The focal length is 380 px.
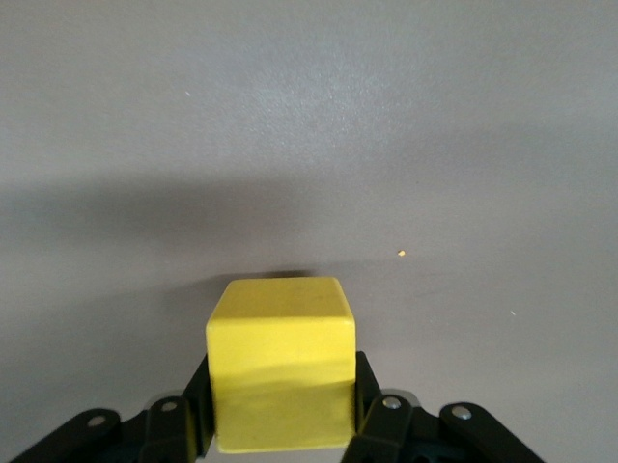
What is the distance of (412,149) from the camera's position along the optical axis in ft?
0.624

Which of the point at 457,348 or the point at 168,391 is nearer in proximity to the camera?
the point at 168,391

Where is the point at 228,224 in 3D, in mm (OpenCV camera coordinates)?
(-40, -4, 182)

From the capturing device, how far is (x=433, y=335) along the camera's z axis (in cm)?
21.5

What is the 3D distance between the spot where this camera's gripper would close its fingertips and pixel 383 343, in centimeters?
7.0

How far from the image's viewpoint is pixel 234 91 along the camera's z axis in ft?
0.558

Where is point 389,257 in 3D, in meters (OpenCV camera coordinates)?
(0.042, 0.013, 0.200)

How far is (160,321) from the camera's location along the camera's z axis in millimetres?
186

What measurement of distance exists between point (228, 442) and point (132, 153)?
12.7cm

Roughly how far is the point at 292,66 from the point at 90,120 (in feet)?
0.305

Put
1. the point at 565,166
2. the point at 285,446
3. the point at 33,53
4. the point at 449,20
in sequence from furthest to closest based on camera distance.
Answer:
1. the point at 565,166
2. the point at 449,20
3. the point at 33,53
4. the point at 285,446

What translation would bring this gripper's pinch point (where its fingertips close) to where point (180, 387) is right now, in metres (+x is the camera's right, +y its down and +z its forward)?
(-0.058, 0.022, 0.032)

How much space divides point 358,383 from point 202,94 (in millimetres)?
138

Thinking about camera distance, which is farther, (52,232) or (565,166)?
(565,166)

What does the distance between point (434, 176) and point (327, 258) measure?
7.1 centimetres

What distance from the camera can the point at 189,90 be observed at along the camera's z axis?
0.548 ft

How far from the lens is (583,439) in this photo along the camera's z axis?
0.829ft

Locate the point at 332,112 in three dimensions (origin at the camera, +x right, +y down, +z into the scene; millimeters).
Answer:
(10, -58, 180)

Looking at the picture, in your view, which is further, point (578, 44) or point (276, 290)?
point (578, 44)

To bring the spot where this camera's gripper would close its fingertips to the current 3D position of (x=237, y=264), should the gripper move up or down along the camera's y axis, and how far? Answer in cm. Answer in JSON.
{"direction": "up", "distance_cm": 4.4}

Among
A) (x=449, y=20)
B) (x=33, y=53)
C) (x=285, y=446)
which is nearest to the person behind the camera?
(x=285, y=446)

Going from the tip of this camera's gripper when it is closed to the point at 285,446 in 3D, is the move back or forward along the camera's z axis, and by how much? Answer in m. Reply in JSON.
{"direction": "back", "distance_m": 0.034}

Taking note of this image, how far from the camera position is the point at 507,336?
0.224 metres

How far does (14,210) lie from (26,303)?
0.044 m

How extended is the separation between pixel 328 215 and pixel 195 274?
7.2 cm

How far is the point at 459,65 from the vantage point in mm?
185

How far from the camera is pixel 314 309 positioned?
135 mm
